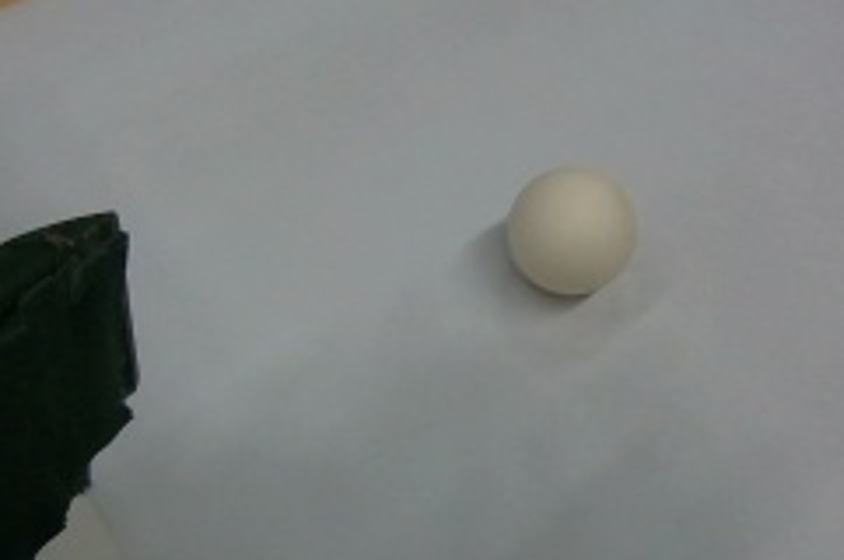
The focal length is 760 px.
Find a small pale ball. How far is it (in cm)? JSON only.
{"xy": [572, 222], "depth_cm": 22.5}
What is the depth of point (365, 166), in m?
0.29
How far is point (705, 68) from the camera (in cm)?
32.0
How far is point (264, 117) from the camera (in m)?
0.30
